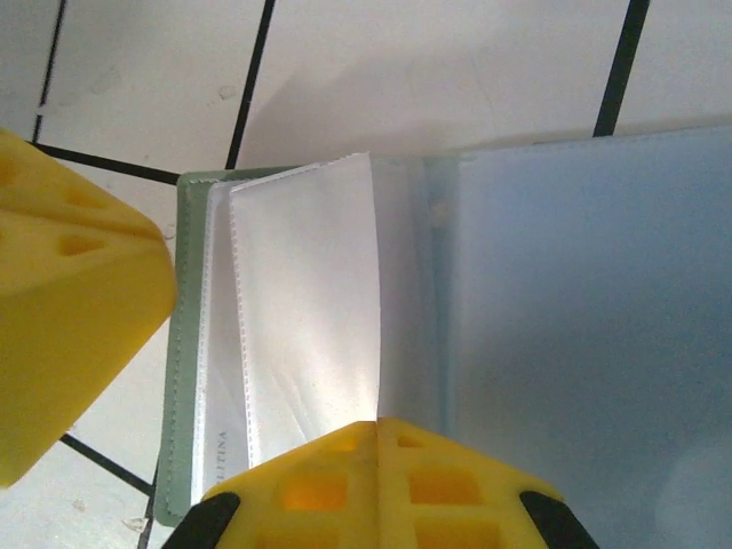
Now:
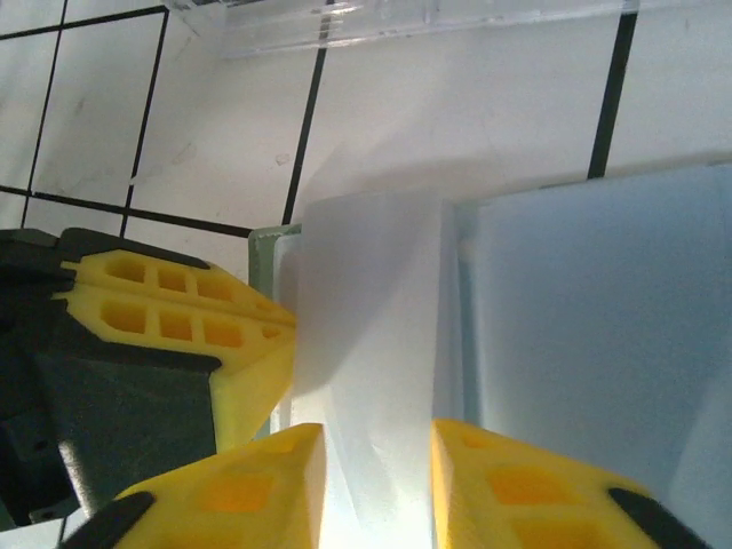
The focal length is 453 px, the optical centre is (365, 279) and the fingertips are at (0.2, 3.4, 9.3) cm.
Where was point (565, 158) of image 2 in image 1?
[569, 108]
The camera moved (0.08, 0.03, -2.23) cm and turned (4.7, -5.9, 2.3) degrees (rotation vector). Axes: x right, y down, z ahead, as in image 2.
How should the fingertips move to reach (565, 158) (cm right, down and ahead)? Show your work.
In image 1: (569, 108)
Lens distortion: small
Without the rotation = (569, 108) rotated by (-4.7, 5.9, -2.3) degrees = (614, 133)
Shift in x = 614 - 565 = 49 px
Pixels from centre = 614 - 365 = 249 px
Depth = (focal length · move right - pixels from centre · move ahead) / shift = (453 · 0.08 - 249 · (-2.23)) / 49 = (36.24 - (-555.27)) / 49 = 591.51 / 49 = 12.1 cm
Right of the camera = (x - centre x) · depth / focal length = (565 - 365) · 12.1 / 453 = 5.3 cm
Down from the camera = (y - centre y) · depth / focal length = (158 - 279) · 12.1 / 453 = -3.2 cm
Offset = (right, down, depth) - fingertips = (5.3, -3.2, 12.1) - (0.2, 3.4, 9.3) = (5.1, -6.6, 2.8) cm
Between the fingers? no
